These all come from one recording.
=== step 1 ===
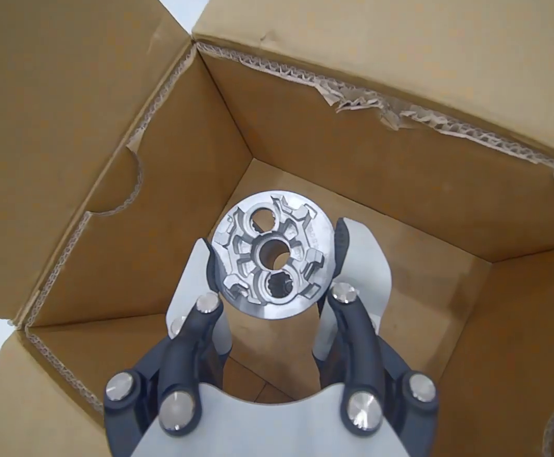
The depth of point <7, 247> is 14.1 cm.
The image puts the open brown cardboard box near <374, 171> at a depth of 21.1 cm.
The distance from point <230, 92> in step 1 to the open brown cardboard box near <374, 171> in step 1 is 14.1 cm.
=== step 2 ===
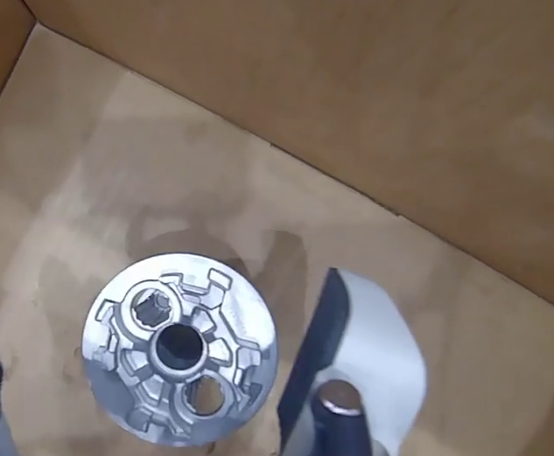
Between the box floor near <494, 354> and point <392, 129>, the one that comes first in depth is point <392, 129>.
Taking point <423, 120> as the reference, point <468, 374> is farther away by 7.2 cm.
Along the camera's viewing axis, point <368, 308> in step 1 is 9.1 cm out.
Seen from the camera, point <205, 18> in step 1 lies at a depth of 17.4 cm.
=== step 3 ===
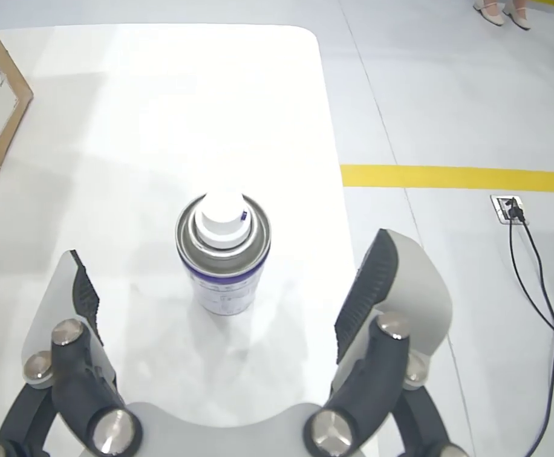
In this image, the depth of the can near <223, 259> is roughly 12.4 cm.
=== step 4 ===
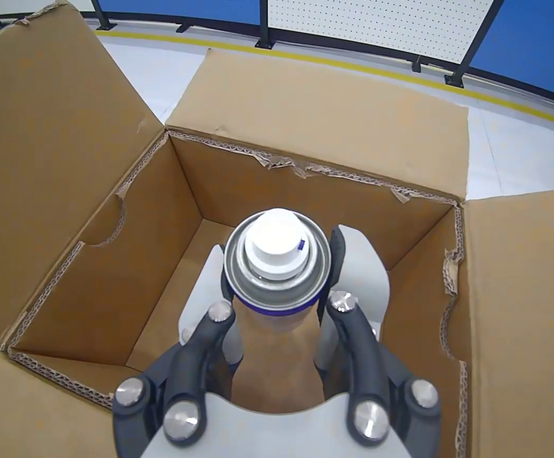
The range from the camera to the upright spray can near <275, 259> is 8.5 cm.
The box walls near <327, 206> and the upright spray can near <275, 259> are 21.4 cm apart.
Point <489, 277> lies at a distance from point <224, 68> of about 33.7 cm.
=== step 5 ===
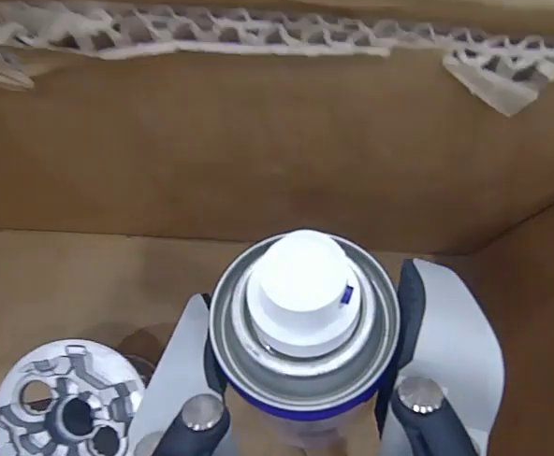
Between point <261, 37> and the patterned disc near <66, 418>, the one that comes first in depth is point <261, 37>.
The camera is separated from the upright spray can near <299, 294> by 8.5 cm.
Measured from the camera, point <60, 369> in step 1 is 14.7 cm away.
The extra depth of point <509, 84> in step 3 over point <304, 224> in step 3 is 124.4 cm.
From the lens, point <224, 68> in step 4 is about 30.0 cm away.
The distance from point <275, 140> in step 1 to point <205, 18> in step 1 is 11.4 cm.
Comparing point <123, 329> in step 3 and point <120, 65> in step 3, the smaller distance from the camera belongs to point <123, 329> in step 3.
